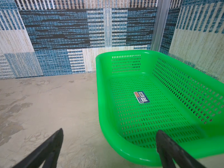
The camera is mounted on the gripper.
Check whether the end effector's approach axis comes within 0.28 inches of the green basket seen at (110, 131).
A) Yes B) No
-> B) No
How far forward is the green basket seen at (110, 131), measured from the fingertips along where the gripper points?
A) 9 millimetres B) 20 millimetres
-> B) 20 millimetres
